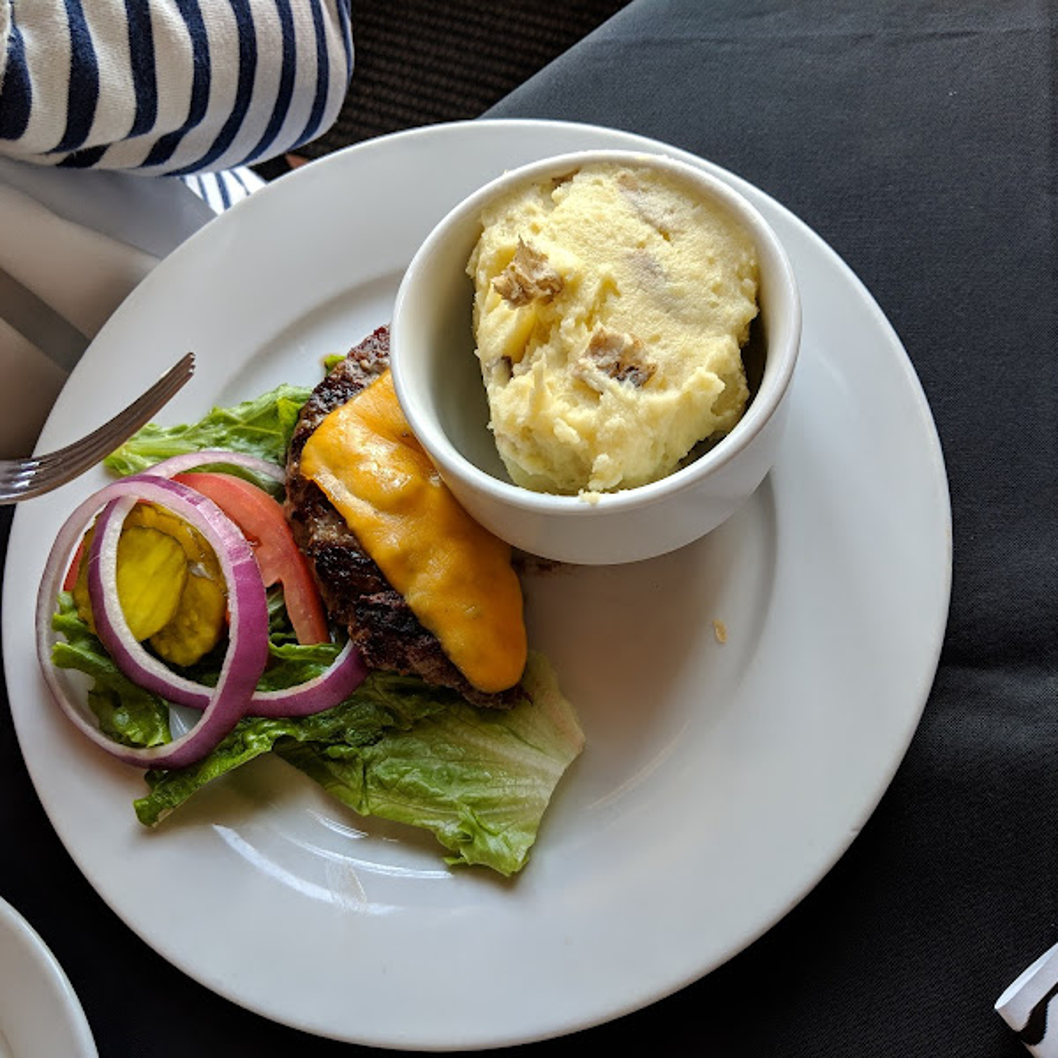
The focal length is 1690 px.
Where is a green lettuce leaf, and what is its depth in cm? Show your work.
Position in the image: (360, 732)
Endpoints: (106, 462), (535, 833)
Size in pixels = sqrt((535 - 106)^2 + (833 - 462)^2) = 567 px
Physical size ≈ 16.3 cm
Depth = focal length * physical size / size in pixels = 1690 * 16.3 / 567 = 48.6 cm
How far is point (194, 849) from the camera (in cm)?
47.5
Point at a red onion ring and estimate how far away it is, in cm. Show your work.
Position in the image: (238, 610)
Endpoints: (97, 494), (267, 716)
Size in pixels = sqrt((267 - 97)^2 + (716 - 494)^2) = 280 px
Physical size ≈ 8.1 cm
Depth = focal length * physical size / size in pixels = 1690 * 8.1 / 280 = 48.9 cm
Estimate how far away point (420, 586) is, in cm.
47.1
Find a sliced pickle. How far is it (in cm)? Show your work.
Position in the image: (164, 586)
Endpoints: (126, 519), (205, 653)
Size in pixels = sqrt((205 - 126)^2 + (653 - 519)^2) = 156 px
Physical size ≈ 4.5 cm
Depth = focal length * physical size / size in pixels = 1690 * 4.5 / 156 = 48.8 cm
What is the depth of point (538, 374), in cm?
43.2
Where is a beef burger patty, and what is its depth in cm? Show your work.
Position in the image: (350, 559)
Endpoints: (314, 390), (406, 672)
Size in pixels = sqrt((406 - 314)^2 + (672 - 390)^2) = 297 px
Physical size ≈ 8.4 cm
Depth = focal length * physical size / size in pixels = 1690 * 8.4 / 297 = 47.8 cm
